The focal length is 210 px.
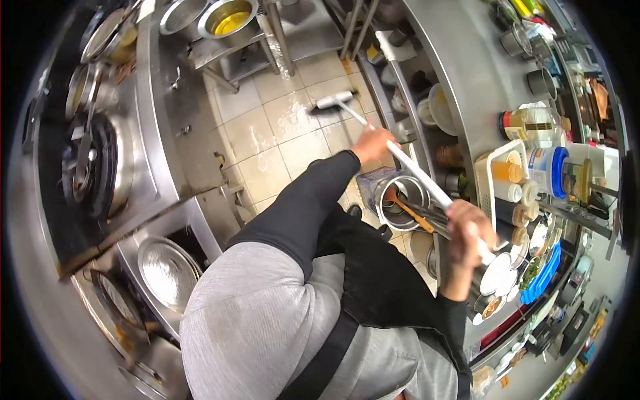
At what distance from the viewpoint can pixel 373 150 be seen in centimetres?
49.1

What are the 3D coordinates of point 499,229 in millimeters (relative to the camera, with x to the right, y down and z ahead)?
(536, 79, 442)

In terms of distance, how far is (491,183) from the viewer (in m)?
0.410

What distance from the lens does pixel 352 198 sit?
138.7 centimetres

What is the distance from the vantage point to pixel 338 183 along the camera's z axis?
15.87 inches

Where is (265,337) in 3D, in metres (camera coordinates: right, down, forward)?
(-0.037, 0.090, 0.113)

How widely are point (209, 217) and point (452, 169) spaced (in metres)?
1.148

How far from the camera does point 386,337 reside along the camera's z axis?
0.583 feet

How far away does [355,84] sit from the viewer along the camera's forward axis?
1.215 m

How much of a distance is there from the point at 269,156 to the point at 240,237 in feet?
3.935

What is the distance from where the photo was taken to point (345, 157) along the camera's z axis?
17.40 inches

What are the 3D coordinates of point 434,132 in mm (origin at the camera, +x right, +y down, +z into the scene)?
(478, -298, 742)

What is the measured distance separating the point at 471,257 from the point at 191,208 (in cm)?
74.7

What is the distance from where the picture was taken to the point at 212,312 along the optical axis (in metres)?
0.115

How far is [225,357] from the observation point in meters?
0.095
